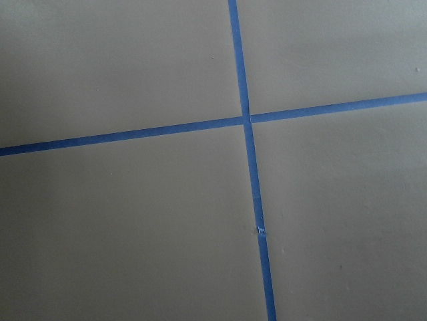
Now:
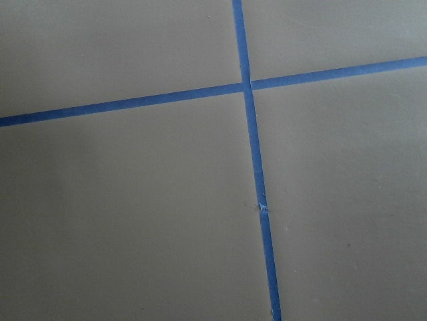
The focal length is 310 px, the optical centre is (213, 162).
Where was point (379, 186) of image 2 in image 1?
[368, 212]
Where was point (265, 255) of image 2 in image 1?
[263, 276]
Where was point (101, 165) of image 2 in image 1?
[112, 190]
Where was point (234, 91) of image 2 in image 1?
[235, 124]
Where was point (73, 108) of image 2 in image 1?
[88, 137]
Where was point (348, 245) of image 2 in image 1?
[340, 267]
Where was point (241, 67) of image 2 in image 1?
[241, 102]
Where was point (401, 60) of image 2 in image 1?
[386, 98]
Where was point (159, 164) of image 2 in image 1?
[166, 190]
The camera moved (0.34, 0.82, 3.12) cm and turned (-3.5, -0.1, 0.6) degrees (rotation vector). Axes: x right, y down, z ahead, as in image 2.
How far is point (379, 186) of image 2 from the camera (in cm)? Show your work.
Match in image 1: (368, 212)
Lens distortion: small
Corrected for the turn = (368, 212) rotated by (3.5, 0.1, -0.6) degrees = (368, 191)
Disparity in x = 368 − 379 = -11 px
Pixels from centre = 368 − 213 = 155 px
Depth = (focal length × move right − pixels from centre × move ahead) / disparity = (310 × 0.34 − 155 × 3.12) / (-11) = (105.4 − 483.6) / (-11) = -378.2 / (-11) = 34.4 cm
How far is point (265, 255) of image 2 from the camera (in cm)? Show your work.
Match in image 1: (263, 276)
Lens distortion: small
Corrected for the turn = (263, 276) rotated by (3.5, 0.1, -0.6) degrees = (264, 254)
Disparity in x = 264 − 265 = -1 px, too small to triangulate
Estimated depth ≈ 34.4 cm
